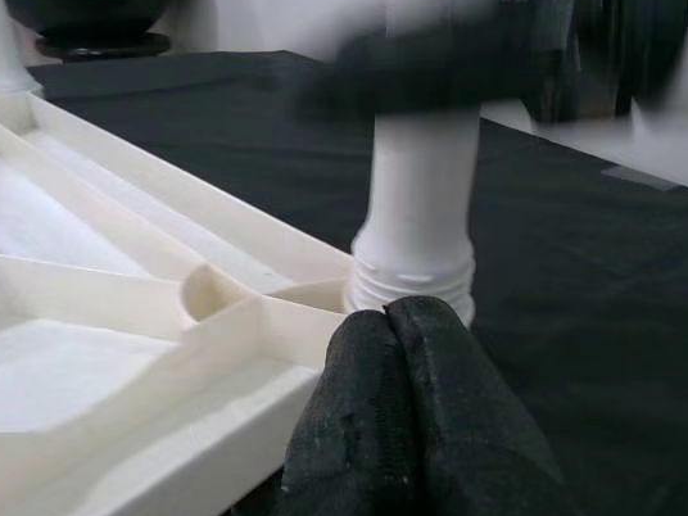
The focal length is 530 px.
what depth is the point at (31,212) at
Roughly 33.9 centimeters
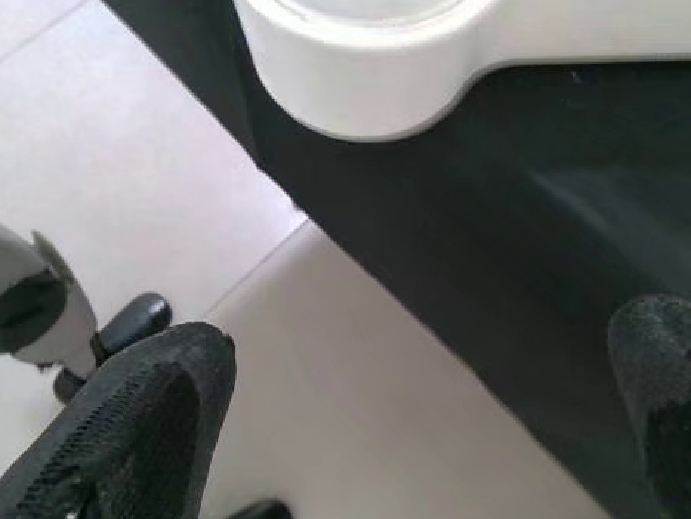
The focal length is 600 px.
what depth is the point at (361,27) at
Roughly 13.2 centimeters
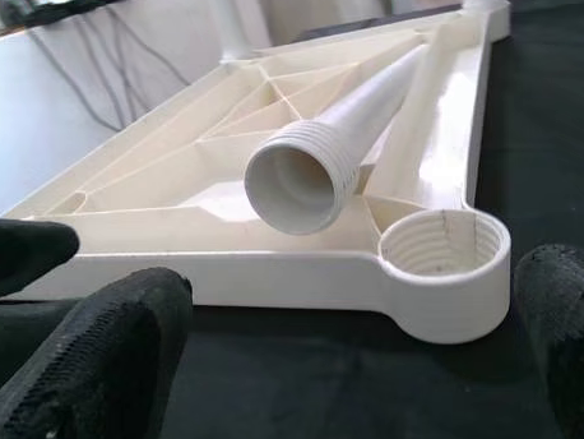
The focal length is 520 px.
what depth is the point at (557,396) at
Roughly 7.9 centimeters
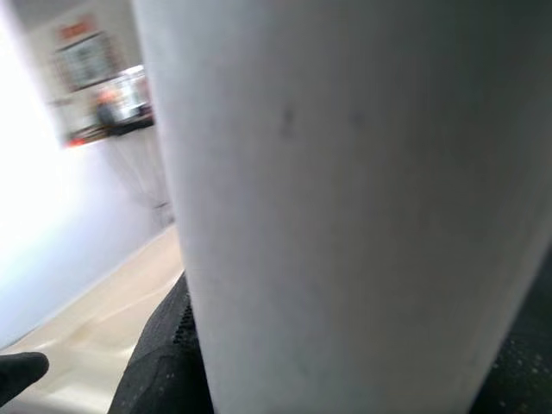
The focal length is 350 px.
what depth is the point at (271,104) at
Roughly 4.6 centimeters
